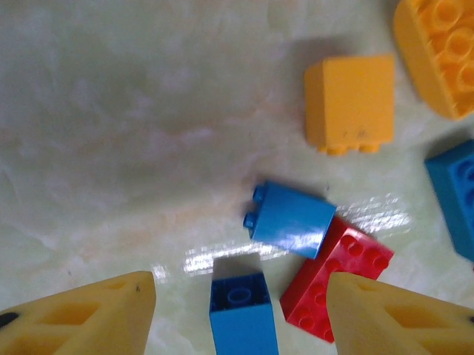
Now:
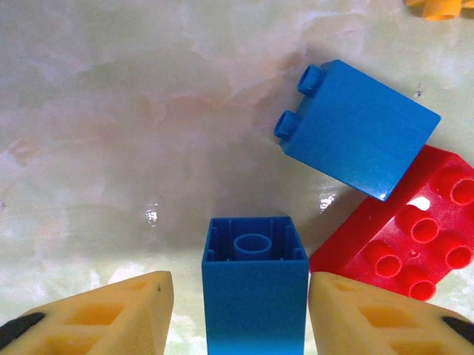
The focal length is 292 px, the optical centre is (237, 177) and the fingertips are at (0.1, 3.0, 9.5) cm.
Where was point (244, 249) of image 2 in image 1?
[234, 300]
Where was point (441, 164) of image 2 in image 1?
[342, 234]
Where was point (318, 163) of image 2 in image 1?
[273, 241]
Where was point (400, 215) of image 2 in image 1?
[325, 267]
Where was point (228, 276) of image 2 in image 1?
[226, 320]
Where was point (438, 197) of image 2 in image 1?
[345, 253]
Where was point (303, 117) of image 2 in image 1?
[258, 214]
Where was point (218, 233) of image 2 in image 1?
[217, 290]
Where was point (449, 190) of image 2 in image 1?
[347, 249]
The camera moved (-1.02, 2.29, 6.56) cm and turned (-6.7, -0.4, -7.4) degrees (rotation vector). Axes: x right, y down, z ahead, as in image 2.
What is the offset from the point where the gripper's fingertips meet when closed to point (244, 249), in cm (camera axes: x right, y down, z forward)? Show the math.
In image 1: (234, 300)
Lens distortion: small
Corrected for the turn = (234, 300) rotated by (6.7, 0.4, 7.4) degrees = (223, 260)
Disparity in x = 223 − 244 = -21 px
Pixels from centre = 223 − 237 = -14 px
Depth = (focal length × move right − pixels from centre × move ahead) ÷ disparity = (292 × (-1.02) − (-14) × 6.56) ÷ (-21) = (-297.84 − (-91.84)) ÷ (-21) = -206 ÷ (-21) = 9.8 cm
Right of the camera = (x − centre x) × depth ÷ focal length = (244 − 237) × 9.8 ÷ 292 = 0.2 cm
Down from the camera = (y − centre y) × depth ÷ focal length = (249 − 177) × 9.8 ÷ 292 = 2.4 cm
From the fingertips = (right, down, depth) − fingertips = (0.2, 2.4, 9.8) − (0.1, 3.0, 9.5) = (0.1, -0.6, 0.3) cm
Between the fingers? maybe
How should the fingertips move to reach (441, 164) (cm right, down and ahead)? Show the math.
In image 1: (342, 234)
Lens distortion: small
Corrected for the turn = (342, 234) rotated by (6.7, 0.4, 7.4) degrees = (336, 212)
Disparity in x = 336 − 441 = -105 px
Pixels from centre = 336 − 237 = 99 px
Depth = (focal length × move right − pixels from centre × move ahead) ÷ disparity = (292 × (-1.02) − 99 × 6.56) ÷ (-105) = (-297.84 − 649.44) ÷ (-105) = -947.28 ÷ (-105) = 9.0 cm
Right of the camera = (x − centre x) × depth ÷ focal length = (441 − 237) × 9.0 ÷ 292 = 6.3 cm
Down from the camera = (y − centre y) × depth ÷ focal length = (164 − 177) × 9.0 ÷ 292 = -0.4 cm
From the fingertips = (right, down, depth) − fingertips = (6.3, -0.4, 9.0) − (0.1, 3.0, 9.5) = (6.2, -3.4, -0.5) cm
Between the fingers? no
